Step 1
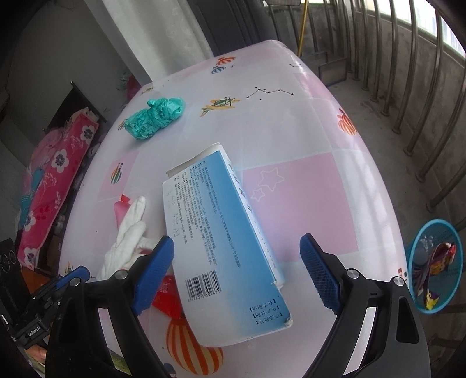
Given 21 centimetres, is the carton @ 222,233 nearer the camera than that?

Yes.

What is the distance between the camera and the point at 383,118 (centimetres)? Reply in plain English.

It's roughly 65.2 centimetres from the lens.

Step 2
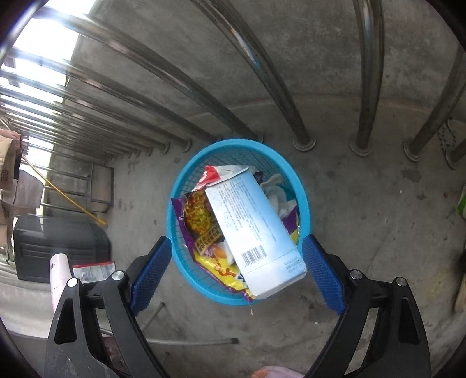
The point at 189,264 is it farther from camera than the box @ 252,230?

Yes.

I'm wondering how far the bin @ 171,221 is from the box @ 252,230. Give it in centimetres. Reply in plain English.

Approximately 16.6 centimetres.

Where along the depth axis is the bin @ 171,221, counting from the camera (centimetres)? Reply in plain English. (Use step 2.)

Roughly 29.5 centimetres.

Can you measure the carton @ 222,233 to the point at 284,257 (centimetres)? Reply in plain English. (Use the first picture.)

I get 5.0 centimetres.

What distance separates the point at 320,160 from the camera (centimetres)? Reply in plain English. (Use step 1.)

It's roughly 15.2 centimetres from the lens.

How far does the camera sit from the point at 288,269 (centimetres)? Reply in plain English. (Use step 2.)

Approximately 16.5 centimetres.

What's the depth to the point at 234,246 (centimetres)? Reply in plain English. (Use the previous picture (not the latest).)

Estimated at 10.7 centimetres.

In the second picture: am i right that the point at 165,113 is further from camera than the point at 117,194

No.

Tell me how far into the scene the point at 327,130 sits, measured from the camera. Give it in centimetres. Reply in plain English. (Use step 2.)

Somewhere near 37.7 centimetres.

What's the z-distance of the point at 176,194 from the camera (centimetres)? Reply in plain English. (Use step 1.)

Looks like 14.9 centimetres.

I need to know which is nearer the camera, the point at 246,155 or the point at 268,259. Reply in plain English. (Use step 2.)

Looks like the point at 268,259.

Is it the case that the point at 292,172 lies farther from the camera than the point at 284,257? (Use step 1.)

Yes.

